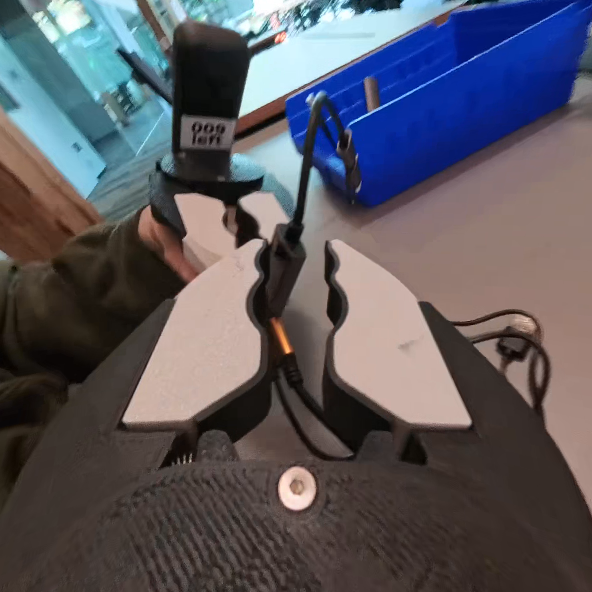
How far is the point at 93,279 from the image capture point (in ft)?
1.027

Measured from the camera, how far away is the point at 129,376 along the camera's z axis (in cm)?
7.4

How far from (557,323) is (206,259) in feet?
0.705

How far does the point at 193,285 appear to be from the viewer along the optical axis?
0.329 ft

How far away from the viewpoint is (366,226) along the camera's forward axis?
340 mm

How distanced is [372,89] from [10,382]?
53.3cm

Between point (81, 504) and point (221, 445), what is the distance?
0.074 feet

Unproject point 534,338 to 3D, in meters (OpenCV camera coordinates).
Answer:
(0.144, 0.024, 0.198)

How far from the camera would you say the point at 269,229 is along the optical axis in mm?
188

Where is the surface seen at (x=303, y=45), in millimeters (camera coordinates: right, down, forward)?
(29, -1023, 1204)

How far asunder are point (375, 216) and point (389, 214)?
0.59 inches

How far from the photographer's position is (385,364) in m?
0.077

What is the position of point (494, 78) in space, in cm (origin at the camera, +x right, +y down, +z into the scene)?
(19.4, -21.4, 29.3)

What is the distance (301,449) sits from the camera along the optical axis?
21.5cm

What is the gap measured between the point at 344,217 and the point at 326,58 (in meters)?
0.728

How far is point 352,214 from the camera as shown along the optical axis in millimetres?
363

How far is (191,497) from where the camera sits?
0.053 m

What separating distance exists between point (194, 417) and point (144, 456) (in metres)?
0.010
